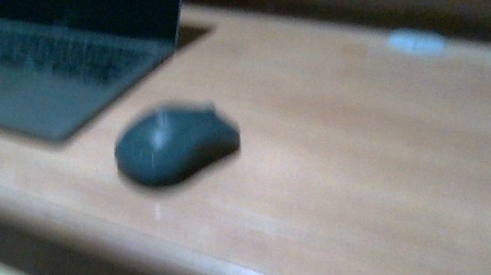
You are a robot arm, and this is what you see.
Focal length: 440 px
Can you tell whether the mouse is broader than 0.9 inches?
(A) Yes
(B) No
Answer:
(A)
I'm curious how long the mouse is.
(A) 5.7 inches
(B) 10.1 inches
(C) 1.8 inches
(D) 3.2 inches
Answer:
(D)
